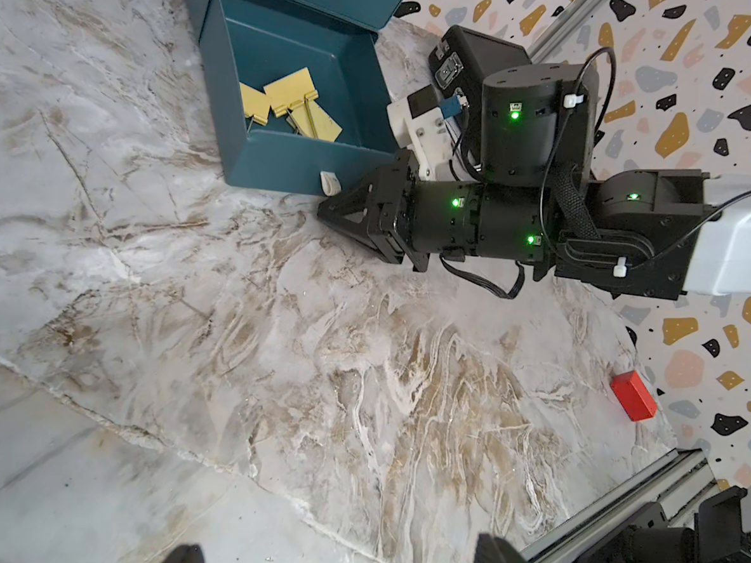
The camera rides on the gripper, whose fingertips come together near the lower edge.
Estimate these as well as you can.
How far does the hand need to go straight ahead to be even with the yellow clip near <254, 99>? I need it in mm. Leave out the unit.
391
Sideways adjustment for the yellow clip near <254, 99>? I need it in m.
left by 0.083
